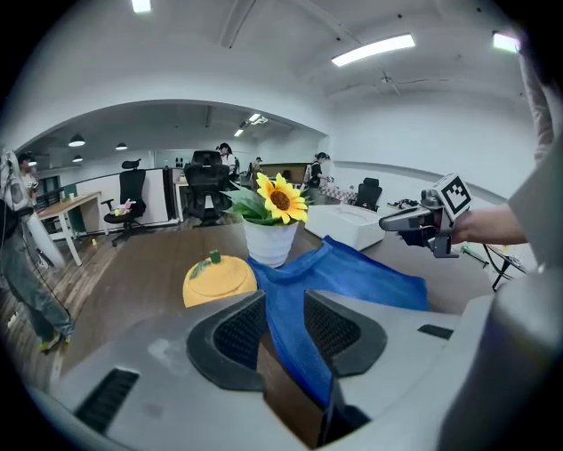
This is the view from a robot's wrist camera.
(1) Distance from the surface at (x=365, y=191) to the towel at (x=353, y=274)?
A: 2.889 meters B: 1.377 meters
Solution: A
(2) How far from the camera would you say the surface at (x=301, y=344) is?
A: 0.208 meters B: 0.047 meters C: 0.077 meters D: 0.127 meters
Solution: D
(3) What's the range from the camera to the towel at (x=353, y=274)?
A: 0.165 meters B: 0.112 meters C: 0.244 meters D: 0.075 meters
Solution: C
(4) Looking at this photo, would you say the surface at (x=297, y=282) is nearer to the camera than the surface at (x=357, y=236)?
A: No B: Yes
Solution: B
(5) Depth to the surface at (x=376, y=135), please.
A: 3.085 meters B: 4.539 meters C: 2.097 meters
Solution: C
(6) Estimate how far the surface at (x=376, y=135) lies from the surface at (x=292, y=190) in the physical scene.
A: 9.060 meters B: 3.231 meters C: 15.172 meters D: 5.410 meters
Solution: B
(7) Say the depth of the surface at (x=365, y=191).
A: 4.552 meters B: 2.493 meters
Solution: B
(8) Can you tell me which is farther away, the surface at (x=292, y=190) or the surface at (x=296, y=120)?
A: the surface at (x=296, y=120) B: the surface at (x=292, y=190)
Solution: A
